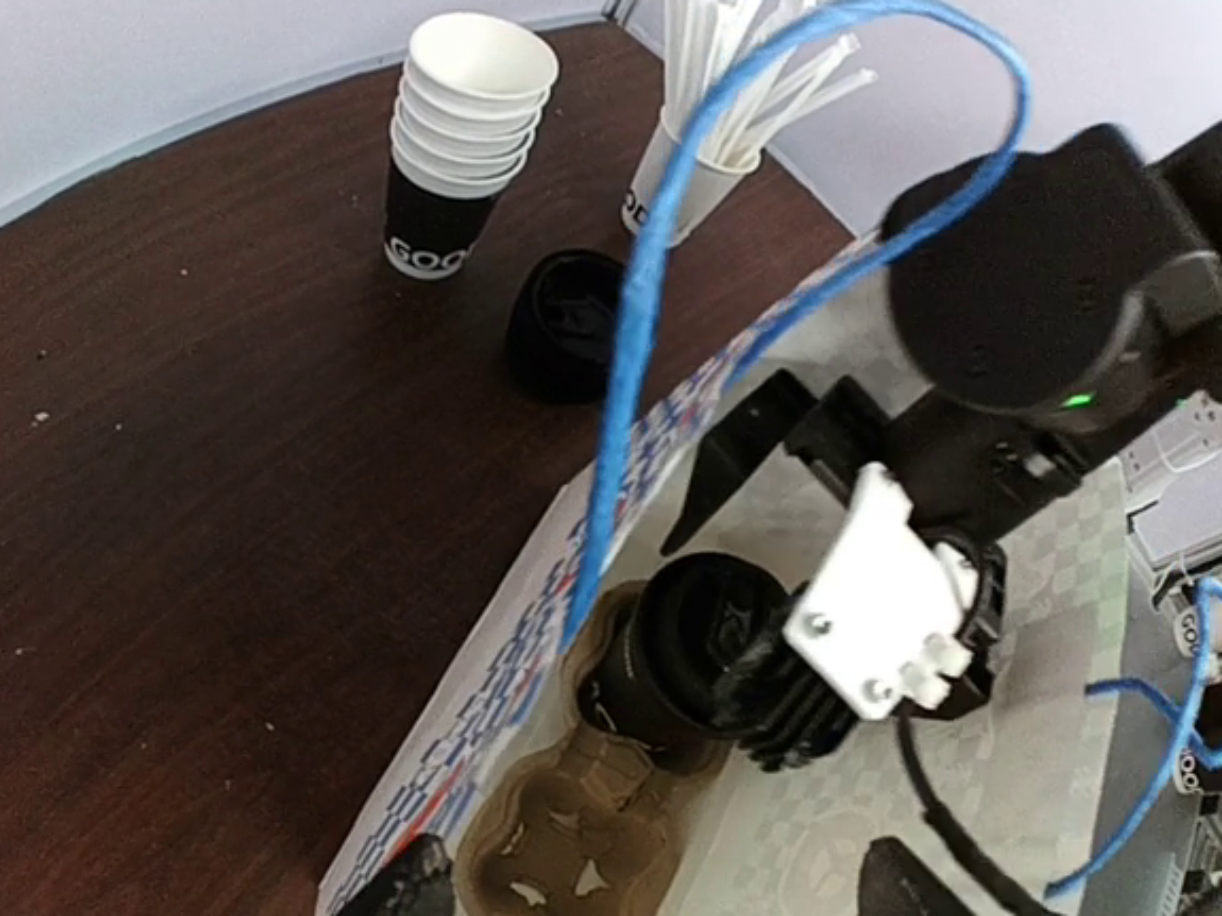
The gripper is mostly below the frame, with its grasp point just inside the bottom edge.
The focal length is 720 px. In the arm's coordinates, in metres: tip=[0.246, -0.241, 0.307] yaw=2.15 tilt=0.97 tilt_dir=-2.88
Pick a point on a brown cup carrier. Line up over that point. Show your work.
Brown cup carrier: pixel (572, 851)
Spot straight below the gripper: (425, 843)
Offset right in the image ≈ 0.082 m
Offset up in the image ≈ 0.001 m
Image right, in the arm's axes = (cos(yaw), sin(yaw)) = (cos(2.15), sin(2.15)) = (-0.547, 0.837)
Image up, in the arm's axes = (-sin(yaw), cos(yaw)) = (-0.837, -0.547)
Move = offset right × image right + offset up × image up = 0.082 × (-0.547, 0.837) + 0.001 × (-0.837, -0.547) = (-0.046, 0.068) m
Goal = tip + move = (0.246, -0.241) + (-0.046, 0.068) = (0.200, -0.173) m
Distance to move = √((-0.046)² + 0.068²) = 0.082 m
Lined up before the move (within 0.02 m)? 0.082 ≥ 0.02, so no
